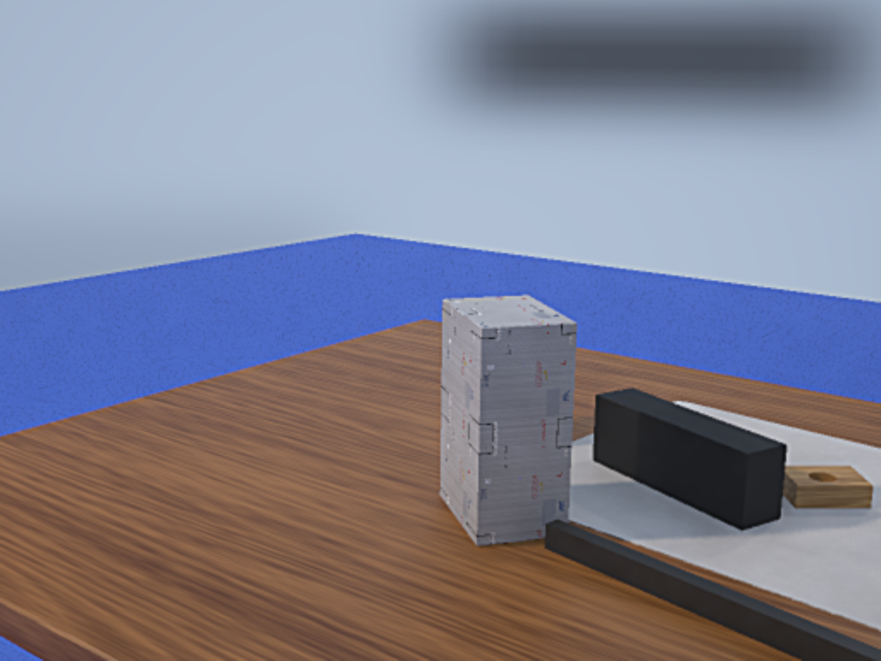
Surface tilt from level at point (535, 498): 90 deg
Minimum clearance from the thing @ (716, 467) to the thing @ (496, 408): 90 millimeters
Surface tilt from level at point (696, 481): 90 deg
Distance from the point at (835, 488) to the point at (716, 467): 104 millimeters
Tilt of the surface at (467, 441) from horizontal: 90 deg
